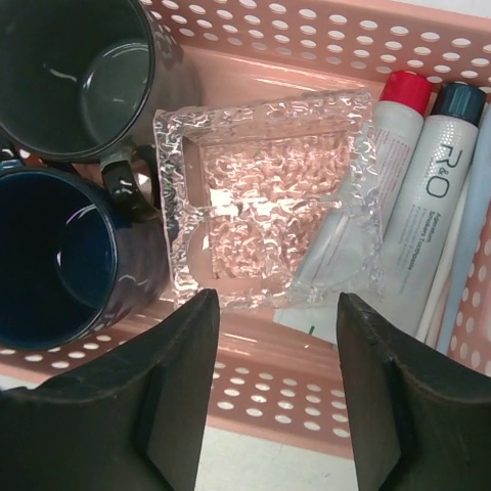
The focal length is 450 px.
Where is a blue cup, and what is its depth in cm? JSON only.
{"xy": [57, 266], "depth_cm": 28.4}
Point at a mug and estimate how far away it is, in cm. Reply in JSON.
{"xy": [82, 67], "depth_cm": 26.4}
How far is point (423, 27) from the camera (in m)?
0.205
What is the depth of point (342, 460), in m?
0.292
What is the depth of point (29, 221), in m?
0.250
